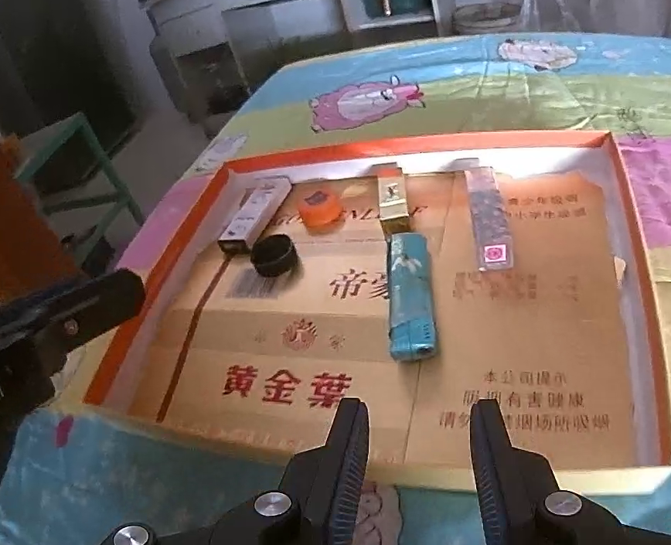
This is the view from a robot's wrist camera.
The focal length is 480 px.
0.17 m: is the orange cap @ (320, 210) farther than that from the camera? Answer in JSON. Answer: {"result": true}
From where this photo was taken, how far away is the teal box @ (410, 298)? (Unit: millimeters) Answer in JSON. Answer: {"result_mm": 242}
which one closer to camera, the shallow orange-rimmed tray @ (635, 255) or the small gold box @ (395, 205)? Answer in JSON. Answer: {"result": "shallow orange-rimmed tray"}
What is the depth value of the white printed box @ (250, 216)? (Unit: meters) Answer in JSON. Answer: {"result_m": 0.346}
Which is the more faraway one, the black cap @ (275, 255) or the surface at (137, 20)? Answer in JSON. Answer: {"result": "surface at (137, 20)"}
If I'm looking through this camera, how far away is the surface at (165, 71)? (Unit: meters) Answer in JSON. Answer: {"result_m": 2.134}
